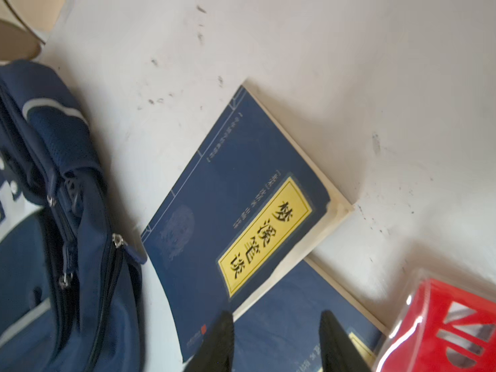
Could you tell me the side and height adjustment to line the gripper up with the yellow label near column 285, row 211? Measure in cm. Format: JSON Count right and down as positive.
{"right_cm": 0.9, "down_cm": -0.5}
I need the approach-axis distance from the fingertips to the yellow label near column 285, row 211. Measure in cm. Format: JSON
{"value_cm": 8.4}
